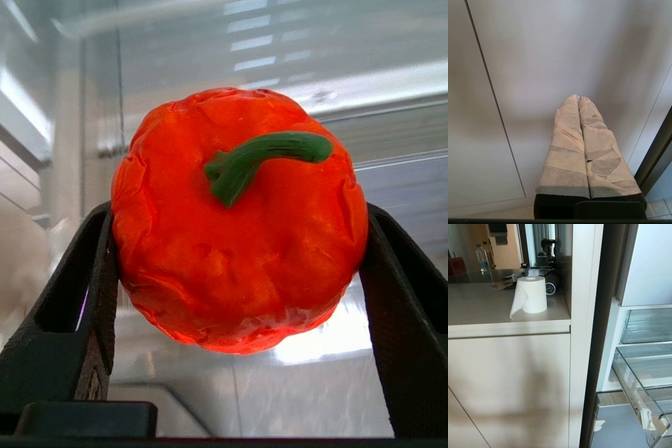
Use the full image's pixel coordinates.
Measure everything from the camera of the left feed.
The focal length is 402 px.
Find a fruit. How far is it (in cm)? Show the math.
Pixel: (235, 249)
Edge pixels: (116, 241), (363, 198)
Size in pixels = √((363 - 116)² + (241 - 198)²) = 251 px
Actual size ≈ 6.2 cm
Distance = focal length × actual size / size in pixels = 402 × 6.2 / 251 = 9.9 cm
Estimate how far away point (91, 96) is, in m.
0.378
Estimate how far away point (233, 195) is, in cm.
9.3
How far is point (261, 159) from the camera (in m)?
0.088
